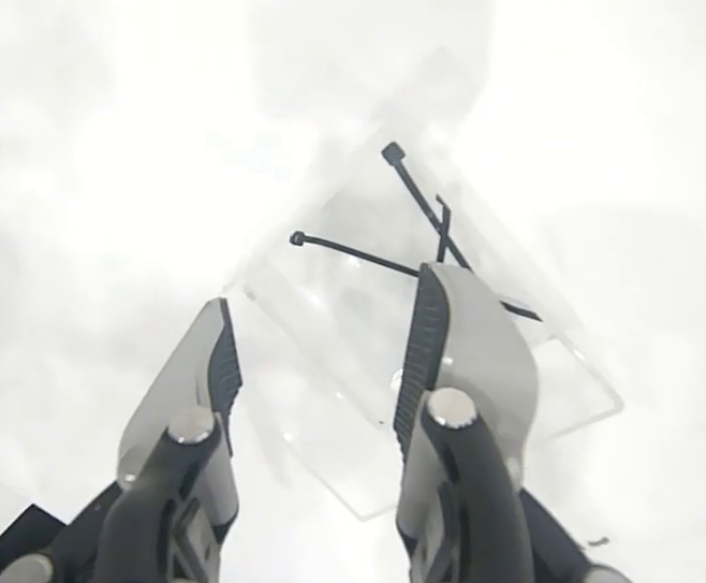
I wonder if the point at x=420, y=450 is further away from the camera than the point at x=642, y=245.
no
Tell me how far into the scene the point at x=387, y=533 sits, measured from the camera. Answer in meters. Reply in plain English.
0.221 m, roughly.
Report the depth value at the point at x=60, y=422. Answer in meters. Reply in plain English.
0.238 m or so.
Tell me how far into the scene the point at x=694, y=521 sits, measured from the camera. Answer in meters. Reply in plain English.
Its depth is about 0.186 m.
